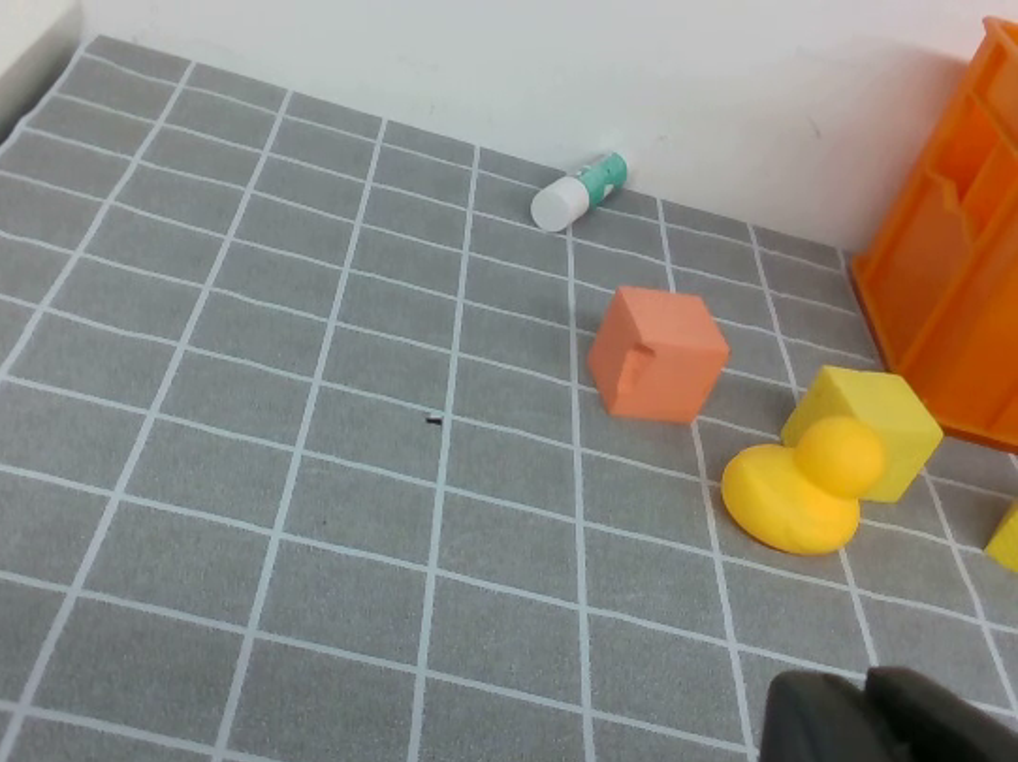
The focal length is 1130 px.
- To crop this photo so the yellow cube @ (881,399) stays in but the orange cube @ (661,352) is cut off, which side should I trim from, left or right? Format: JSON
- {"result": "left"}
- Suppose the orange cube @ (661,352) gets carried past the yellow cube @ (881,399) to its far side. Would it go right or left across the image? Format: JSON
- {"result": "right"}
- Which side of centre would the yellow duck appear on in a copy of this photo wrongly mirrored left-to-right once, left or right? Format: JSON
- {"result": "left"}
- To centre the yellow duck by extending the frame, which side should I extend, left or right? Format: JSON
- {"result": "right"}
